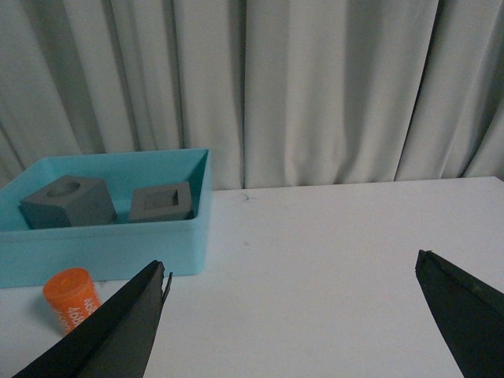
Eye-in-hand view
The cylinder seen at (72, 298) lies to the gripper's left.
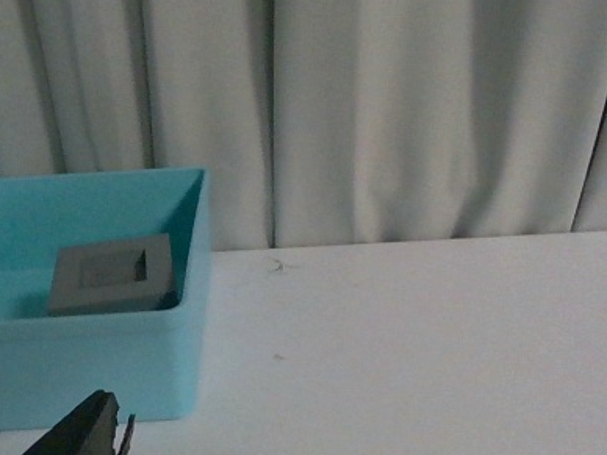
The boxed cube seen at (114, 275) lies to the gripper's left.
